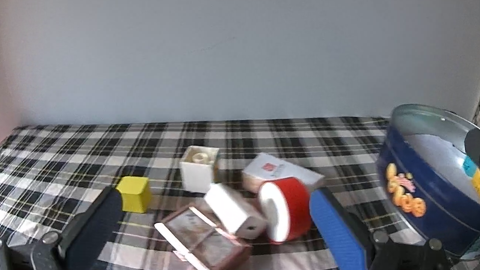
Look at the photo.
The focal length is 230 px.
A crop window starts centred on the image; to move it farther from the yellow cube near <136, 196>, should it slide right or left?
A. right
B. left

A

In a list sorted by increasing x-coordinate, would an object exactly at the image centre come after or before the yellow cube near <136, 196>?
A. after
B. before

A

